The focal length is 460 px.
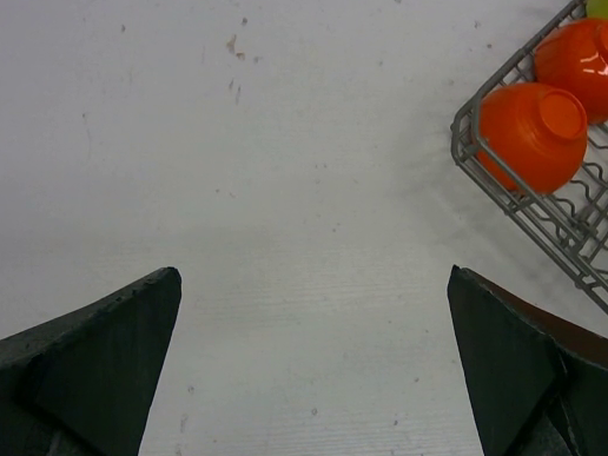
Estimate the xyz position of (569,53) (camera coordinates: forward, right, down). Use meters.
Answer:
(0.420, 0.255, -0.168)

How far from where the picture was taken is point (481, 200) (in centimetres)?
41.6

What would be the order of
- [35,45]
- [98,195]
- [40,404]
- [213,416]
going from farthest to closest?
[35,45]
[98,195]
[213,416]
[40,404]

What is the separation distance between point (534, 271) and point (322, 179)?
21.0 centimetres

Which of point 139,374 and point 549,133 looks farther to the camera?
point 549,133

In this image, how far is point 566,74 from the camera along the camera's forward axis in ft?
1.385

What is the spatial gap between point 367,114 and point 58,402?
37.6cm

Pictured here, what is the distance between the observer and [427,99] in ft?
1.432

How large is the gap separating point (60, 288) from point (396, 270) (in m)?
0.257

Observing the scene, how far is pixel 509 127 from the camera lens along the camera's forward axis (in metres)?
0.383

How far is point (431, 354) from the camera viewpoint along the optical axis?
0.369 metres

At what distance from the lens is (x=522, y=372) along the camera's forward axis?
9.1 centimetres

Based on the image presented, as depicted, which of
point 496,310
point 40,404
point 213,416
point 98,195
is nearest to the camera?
point 40,404

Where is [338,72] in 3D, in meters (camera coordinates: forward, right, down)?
(0.428, 0.033, -0.146)

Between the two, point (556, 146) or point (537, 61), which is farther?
point (537, 61)

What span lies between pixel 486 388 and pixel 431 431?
0.898ft

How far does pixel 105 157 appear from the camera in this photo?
37.1 cm

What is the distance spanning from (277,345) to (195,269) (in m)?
0.086

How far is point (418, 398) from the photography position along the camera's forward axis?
1.175 feet

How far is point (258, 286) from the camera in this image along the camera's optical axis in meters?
0.363

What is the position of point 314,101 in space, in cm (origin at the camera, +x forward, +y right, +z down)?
(41.5, 0.9, -11.4)

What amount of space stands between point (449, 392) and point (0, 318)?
33.6 cm

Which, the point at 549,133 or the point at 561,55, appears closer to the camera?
the point at 549,133
